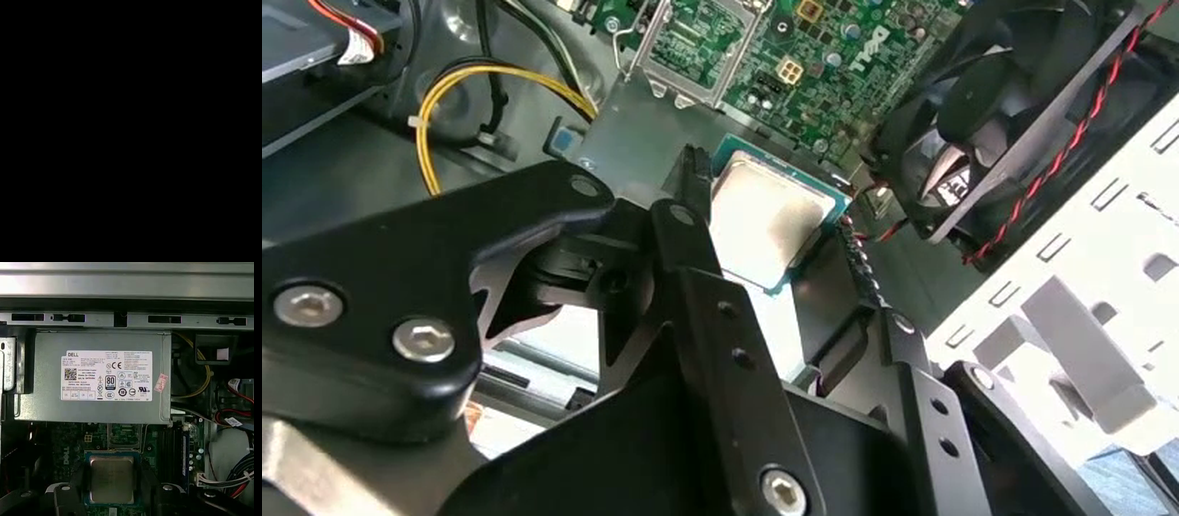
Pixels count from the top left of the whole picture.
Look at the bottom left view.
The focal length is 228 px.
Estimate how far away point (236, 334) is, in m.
0.191
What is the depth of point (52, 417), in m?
0.193
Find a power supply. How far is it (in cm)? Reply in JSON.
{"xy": [94, 379], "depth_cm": 19.3}
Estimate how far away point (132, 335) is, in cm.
19.3
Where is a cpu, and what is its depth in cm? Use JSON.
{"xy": [111, 478], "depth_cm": 15.0}
